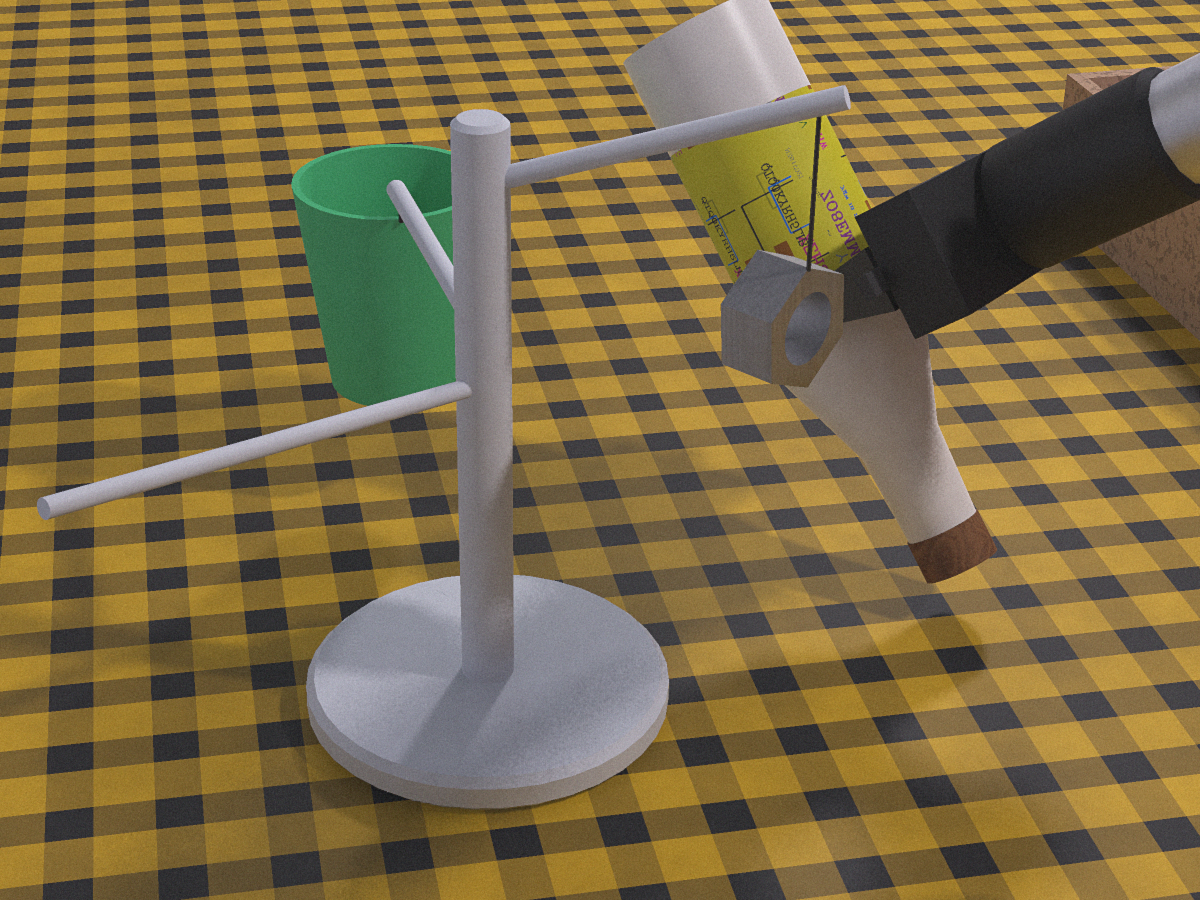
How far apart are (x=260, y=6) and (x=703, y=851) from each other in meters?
0.913

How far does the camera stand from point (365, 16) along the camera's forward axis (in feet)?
4.756

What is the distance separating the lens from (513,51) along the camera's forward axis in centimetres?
139.3

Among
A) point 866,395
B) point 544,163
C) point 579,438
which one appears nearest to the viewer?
point 544,163

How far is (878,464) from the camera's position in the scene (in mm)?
814

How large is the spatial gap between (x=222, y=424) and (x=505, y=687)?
0.833 ft

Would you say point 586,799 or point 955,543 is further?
point 955,543

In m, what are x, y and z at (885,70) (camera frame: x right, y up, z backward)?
(0.183, 0.243, -1.371)

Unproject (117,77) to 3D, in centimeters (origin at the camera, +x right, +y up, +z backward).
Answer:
(-30.3, 23.4, -134.0)

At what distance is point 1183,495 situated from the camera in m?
0.915

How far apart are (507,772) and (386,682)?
0.068m

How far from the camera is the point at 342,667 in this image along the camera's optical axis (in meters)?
0.773

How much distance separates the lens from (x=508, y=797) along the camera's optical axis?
72.1 cm

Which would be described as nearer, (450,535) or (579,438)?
(450,535)

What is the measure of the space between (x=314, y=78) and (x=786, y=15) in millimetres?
336

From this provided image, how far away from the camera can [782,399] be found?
3.229ft

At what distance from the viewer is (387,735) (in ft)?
2.424
